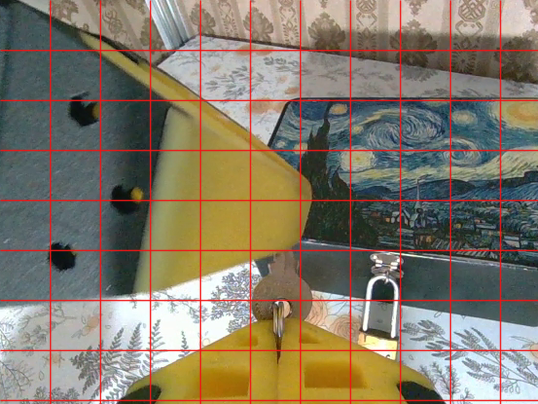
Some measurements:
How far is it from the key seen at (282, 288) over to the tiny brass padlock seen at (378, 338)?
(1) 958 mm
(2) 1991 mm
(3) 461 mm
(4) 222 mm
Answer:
4
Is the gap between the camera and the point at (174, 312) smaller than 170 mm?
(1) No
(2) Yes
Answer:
1
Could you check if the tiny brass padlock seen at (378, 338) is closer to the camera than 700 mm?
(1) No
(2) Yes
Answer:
2
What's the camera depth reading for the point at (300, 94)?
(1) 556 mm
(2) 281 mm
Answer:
1
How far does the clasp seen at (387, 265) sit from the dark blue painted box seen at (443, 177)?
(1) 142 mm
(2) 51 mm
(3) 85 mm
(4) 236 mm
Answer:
3
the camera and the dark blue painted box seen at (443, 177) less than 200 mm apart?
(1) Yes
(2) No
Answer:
2
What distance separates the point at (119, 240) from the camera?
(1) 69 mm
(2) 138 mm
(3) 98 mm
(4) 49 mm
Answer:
1
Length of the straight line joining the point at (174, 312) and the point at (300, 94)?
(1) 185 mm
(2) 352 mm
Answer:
2
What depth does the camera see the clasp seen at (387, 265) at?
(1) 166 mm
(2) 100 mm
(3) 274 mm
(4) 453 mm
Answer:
3
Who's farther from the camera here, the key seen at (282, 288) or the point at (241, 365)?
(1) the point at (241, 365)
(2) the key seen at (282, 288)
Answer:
2
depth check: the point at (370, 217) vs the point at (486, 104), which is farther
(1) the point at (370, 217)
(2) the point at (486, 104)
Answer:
2
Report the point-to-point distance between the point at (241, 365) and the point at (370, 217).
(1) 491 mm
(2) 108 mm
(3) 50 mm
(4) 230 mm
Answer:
4
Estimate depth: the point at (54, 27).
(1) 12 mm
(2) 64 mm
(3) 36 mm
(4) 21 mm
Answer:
2
